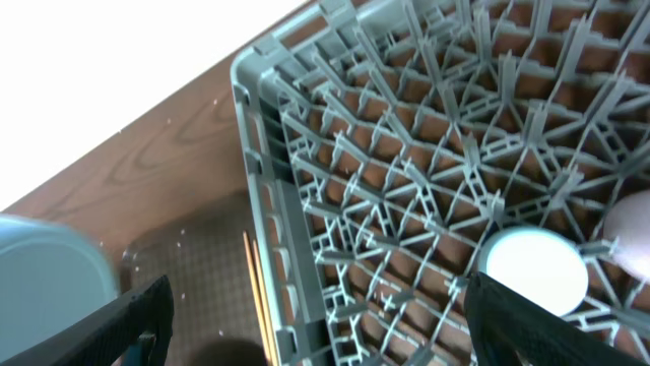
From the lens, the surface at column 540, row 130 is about 27.6 centimetres away.
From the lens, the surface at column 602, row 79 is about 29.5 centimetres away.
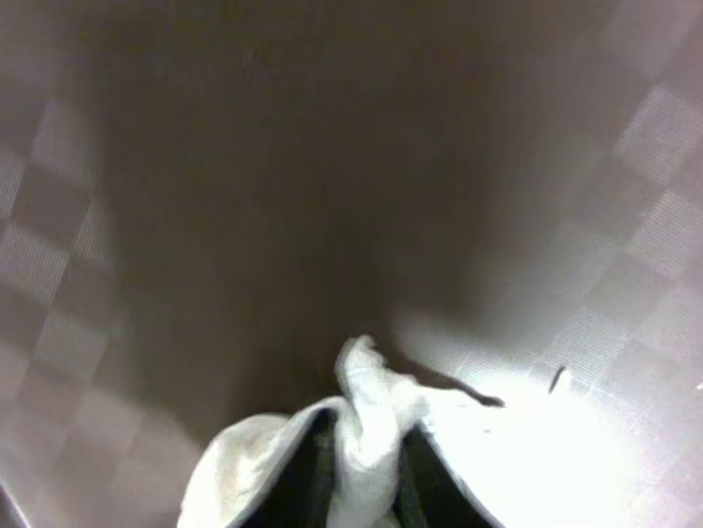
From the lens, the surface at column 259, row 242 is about 8.7 centimetres away.
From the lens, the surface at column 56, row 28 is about 7.9 centimetres away.
